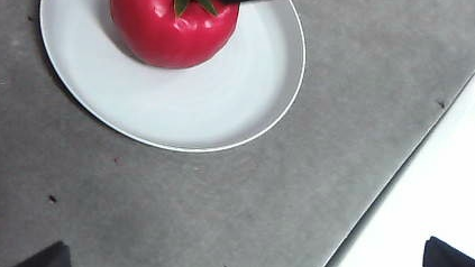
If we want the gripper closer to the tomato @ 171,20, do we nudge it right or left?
left

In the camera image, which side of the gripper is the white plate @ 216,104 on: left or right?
left

